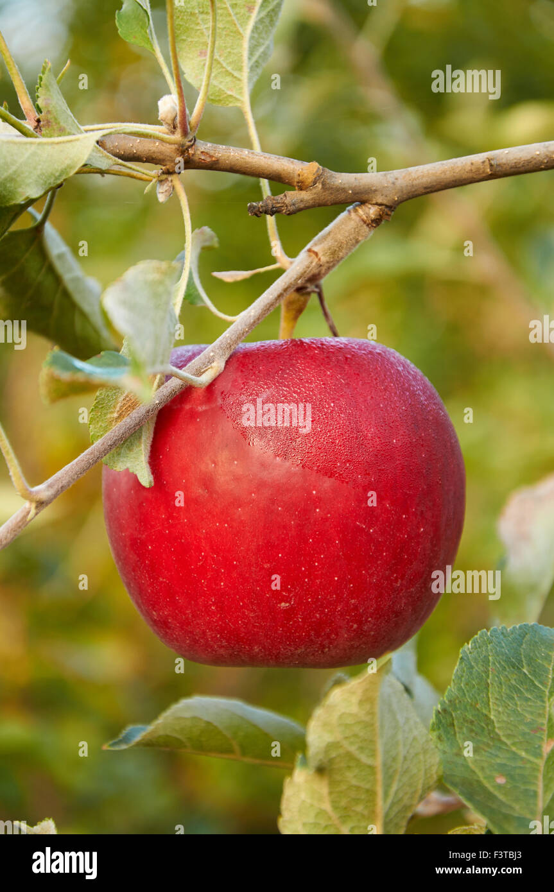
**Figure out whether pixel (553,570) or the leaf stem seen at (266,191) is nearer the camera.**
the leaf stem seen at (266,191)

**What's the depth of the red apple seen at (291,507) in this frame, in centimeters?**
27.5cm

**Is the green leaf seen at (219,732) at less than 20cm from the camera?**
no

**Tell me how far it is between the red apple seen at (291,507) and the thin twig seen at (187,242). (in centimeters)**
6.0cm

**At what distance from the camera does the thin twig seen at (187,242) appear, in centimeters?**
26.6cm

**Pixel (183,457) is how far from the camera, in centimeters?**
27.8cm

